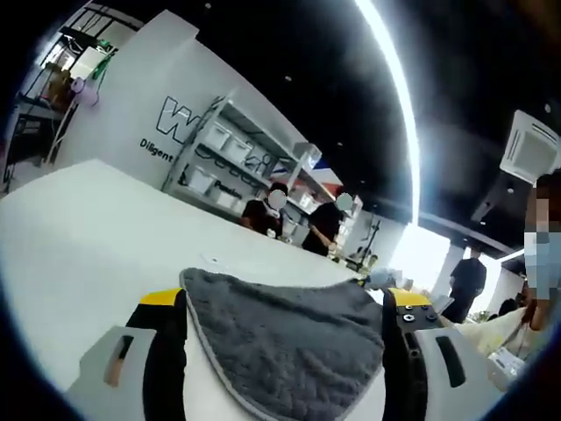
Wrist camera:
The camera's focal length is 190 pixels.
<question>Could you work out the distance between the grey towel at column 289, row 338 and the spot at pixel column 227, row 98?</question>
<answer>Roughly 218 cm in a straight line.</answer>
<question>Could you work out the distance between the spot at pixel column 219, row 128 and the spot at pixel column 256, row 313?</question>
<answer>Roughly 203 cm in a straight line.</answer>
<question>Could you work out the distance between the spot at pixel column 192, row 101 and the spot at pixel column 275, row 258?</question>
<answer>Roughly 241 cm in a straight line.</answer>
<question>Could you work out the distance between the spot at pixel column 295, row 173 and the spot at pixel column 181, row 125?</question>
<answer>Roughly 181 cm in a straight line.</answer>
